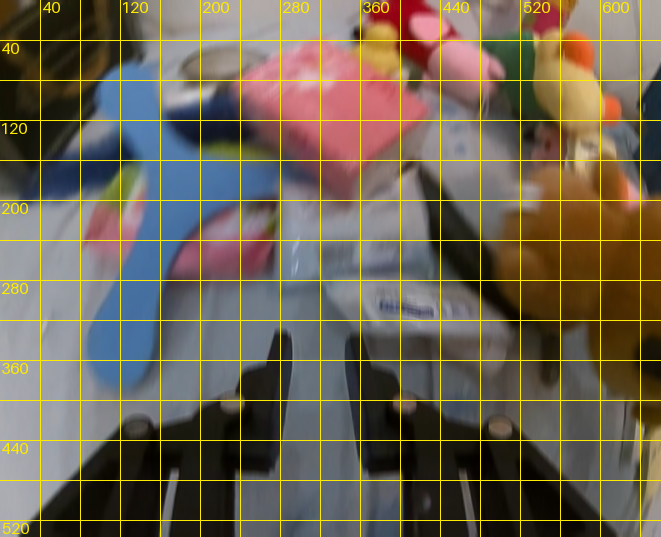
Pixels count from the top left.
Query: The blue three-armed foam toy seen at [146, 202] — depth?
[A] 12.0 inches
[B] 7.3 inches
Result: B
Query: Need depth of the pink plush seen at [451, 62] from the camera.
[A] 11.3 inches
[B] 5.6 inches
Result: A
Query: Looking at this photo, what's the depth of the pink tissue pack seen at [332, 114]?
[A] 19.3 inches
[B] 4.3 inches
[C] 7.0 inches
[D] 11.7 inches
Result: C
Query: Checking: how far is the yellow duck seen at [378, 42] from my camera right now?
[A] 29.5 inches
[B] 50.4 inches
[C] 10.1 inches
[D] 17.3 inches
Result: C
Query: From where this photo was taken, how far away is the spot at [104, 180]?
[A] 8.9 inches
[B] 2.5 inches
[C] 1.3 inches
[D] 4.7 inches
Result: A
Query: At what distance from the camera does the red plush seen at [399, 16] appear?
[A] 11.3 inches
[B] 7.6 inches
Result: A
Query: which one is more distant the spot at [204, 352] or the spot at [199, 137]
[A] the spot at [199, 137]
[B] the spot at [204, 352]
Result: A
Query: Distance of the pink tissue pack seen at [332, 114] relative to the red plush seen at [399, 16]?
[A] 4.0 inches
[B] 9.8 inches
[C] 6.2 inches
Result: B
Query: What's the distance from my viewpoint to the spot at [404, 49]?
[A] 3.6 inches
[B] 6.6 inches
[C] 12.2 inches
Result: C
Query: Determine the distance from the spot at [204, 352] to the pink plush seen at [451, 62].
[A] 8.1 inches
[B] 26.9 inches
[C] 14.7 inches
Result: C
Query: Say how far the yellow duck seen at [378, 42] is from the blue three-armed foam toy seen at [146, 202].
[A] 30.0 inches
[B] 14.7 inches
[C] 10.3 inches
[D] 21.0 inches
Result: C
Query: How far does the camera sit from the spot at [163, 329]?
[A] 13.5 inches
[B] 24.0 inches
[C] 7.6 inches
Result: C
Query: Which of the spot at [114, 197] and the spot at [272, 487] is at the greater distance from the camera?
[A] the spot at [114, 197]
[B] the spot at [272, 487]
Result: A
